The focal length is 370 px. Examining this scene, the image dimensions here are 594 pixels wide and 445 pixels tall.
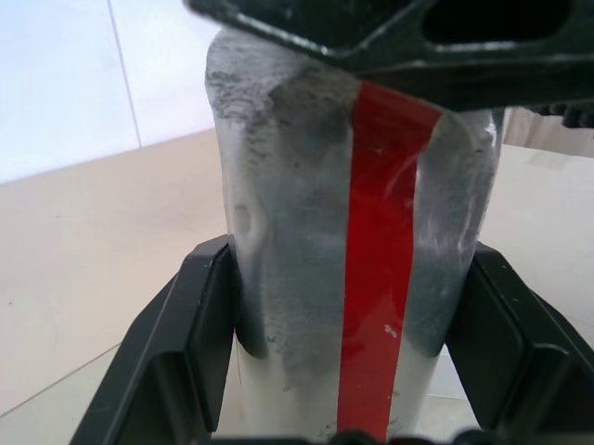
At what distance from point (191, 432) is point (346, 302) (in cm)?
3.8

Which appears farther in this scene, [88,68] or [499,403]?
[88,68]

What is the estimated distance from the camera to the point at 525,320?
0.203ft

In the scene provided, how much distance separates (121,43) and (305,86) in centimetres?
60.8

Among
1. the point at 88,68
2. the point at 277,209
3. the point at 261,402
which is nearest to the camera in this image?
the point at 277,209

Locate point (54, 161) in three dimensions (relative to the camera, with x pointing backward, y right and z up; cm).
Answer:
(-52.7, -35.3, 9.1)

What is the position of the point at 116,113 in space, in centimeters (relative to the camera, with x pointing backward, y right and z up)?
(-56.7, -28.2, 17.3)

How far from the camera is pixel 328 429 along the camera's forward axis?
0.08m

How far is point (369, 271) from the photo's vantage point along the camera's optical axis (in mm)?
63

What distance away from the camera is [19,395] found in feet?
0.72

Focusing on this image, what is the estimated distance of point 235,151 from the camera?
6.1 cm

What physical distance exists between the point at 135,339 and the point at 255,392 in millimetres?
36

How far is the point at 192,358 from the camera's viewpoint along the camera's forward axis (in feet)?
0.20

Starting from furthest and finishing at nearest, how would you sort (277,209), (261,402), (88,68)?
(88,68), (261,402), (277,209)

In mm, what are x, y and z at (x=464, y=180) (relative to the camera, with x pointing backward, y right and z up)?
(-60, 27, 7)

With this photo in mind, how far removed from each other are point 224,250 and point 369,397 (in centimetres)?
4.4

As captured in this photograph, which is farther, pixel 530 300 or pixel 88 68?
pixel 88 68

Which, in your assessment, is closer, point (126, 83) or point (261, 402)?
point (261, 402)

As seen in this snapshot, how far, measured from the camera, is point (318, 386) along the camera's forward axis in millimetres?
76

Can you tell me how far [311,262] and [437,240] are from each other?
0.072ft

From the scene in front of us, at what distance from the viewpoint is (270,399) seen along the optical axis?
8.2cm

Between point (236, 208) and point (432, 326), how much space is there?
4.5 centimetres

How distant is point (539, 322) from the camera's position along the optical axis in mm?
62
